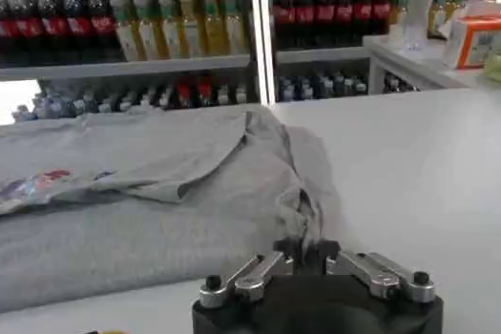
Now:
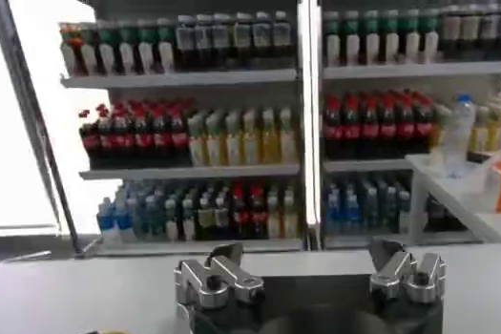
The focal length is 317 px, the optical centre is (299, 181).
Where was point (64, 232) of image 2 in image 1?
out of view
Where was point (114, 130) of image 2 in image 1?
[12, 13]
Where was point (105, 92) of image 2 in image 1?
out of view
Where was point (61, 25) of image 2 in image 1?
out of view
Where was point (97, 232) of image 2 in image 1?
hidden
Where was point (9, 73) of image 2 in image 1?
out of view
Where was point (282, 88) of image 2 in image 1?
out of view
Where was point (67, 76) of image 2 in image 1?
out of view
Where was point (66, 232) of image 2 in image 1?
out of view
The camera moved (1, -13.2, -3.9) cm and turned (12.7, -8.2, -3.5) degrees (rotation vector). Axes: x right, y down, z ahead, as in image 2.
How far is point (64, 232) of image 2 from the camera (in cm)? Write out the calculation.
In image 1: out of view, so can't triangulate
Estimated depth ≈ 207.6 cm
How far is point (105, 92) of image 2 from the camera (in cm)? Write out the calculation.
In image 1: out of view, so can't triangulate
Estimated depth ≈ 153.6 cm
